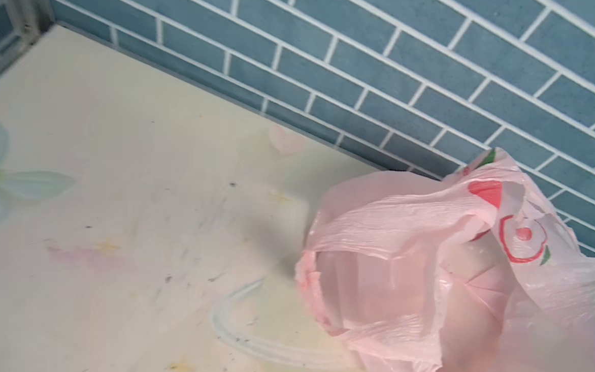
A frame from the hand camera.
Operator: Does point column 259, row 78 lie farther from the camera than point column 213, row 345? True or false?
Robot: true
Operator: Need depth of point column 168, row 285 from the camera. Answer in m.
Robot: 0.343 m
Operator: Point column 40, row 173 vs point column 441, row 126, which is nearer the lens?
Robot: point column 40, row 173
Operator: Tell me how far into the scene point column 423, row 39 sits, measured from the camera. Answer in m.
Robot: 0.421 m
